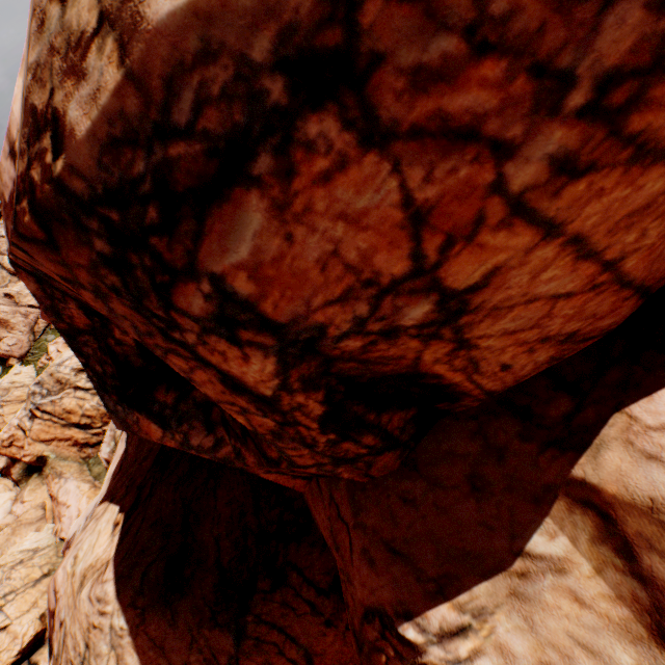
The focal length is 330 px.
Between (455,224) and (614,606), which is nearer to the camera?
(455,224)

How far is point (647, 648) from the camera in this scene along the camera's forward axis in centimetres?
311

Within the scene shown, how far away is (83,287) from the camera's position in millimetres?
3625

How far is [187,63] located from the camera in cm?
227

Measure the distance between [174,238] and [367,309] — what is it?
6.10 ft

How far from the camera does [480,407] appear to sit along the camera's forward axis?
4.61 m

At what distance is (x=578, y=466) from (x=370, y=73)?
4213mm

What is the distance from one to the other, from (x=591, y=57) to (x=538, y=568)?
4.76 metres

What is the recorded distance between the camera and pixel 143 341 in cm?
402

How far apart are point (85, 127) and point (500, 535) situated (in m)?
5.93

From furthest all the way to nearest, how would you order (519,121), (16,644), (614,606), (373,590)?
(16,644), (373,590), (614,606), (519,121)

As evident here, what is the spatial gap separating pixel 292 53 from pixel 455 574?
18.6 feet

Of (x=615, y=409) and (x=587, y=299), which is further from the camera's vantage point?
(x=615, y=409)

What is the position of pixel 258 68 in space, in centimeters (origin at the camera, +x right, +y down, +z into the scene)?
(-50, -180, 226)

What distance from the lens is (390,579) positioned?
475 centimetres

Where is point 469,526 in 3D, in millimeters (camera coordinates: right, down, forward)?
(1771, 2511, 4309)

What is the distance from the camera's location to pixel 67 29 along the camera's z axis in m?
2.85

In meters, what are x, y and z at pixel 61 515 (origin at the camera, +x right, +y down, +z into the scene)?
(-22.95, 15.55, 28.19)

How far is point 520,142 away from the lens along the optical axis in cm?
237

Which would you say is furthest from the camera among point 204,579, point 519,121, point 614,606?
point 204,579

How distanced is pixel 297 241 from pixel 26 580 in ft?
115

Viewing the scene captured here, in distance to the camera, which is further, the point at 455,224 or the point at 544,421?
the point at 544,421

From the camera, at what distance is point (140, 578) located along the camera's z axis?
9.47 m
